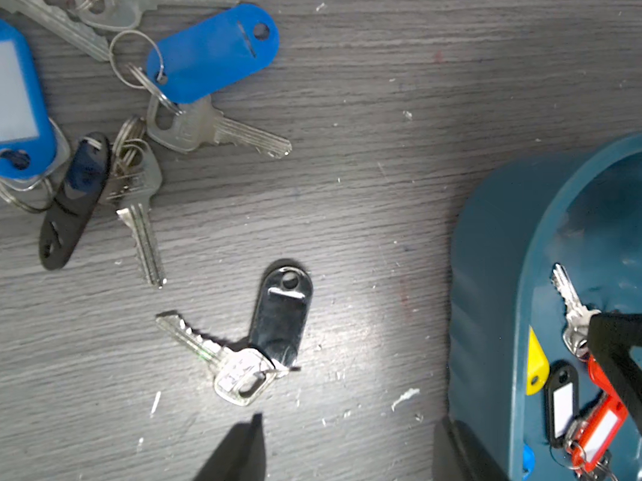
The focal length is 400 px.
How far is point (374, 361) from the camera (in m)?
0.190
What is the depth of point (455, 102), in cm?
17.8
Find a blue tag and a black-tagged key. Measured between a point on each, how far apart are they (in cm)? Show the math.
Blue tag: at (217, 51), depth ≈ 14.5 cm
Black-tagged key: at (86, 179), depth ≈ 13.1 cm
Gap in the image plane ≈ 5.9 cm
Depth gap = 14.5 − 13.1 = 1.4 cm
Distance = √(gap in the image plane² + depth gap²) = √(5.9² + 1.4²) = 6.1 cm
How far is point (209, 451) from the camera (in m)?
0.175
